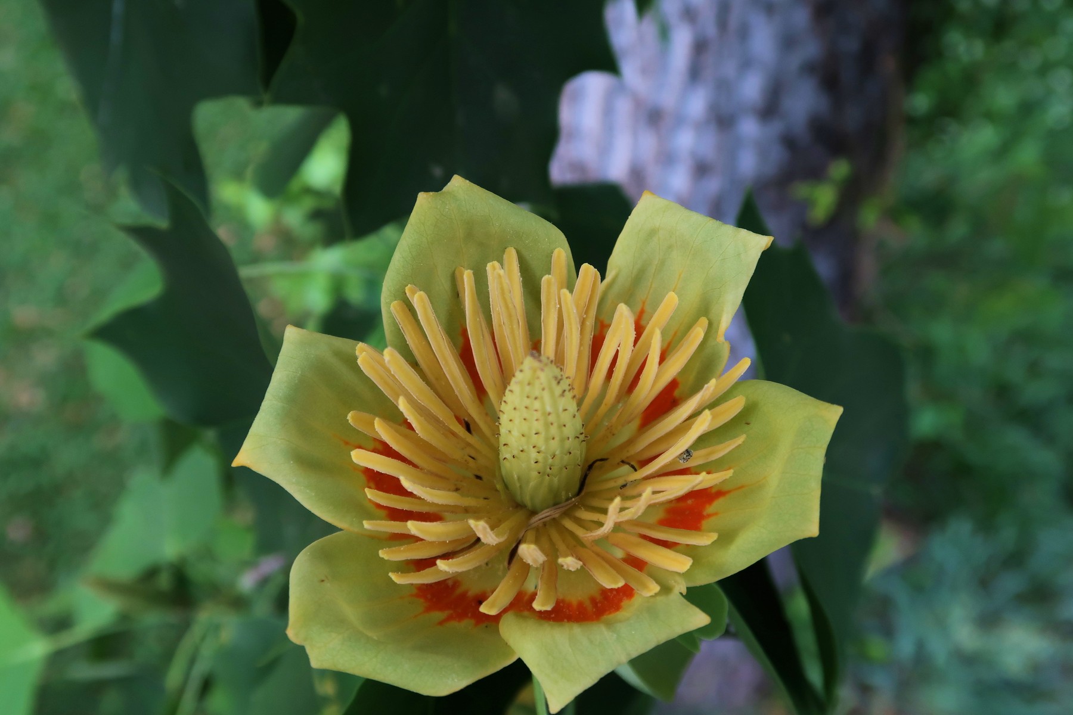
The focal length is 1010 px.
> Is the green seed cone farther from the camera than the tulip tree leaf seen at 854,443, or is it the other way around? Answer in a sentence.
Looking at the green seed cone and the tulip tree leaf seen at 854,443, the one further back is the tulip tree leaf.
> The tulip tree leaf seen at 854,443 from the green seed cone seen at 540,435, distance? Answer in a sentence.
The direct distance between the tulip tree leaf seen at 854,443 and the green seed cone seen at 540,435 works out to 97 mm.
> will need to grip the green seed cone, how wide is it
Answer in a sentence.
To grasp the green seed cone, the gripper must open about 12 mm.
